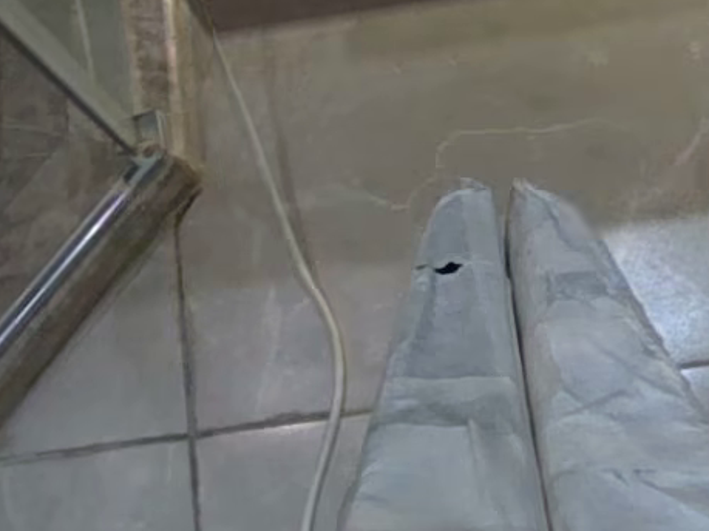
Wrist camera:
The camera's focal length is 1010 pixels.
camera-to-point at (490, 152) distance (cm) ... 66
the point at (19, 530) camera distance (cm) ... 61
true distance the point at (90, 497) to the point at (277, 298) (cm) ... 17
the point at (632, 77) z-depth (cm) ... 66
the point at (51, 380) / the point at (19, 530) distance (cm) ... 9
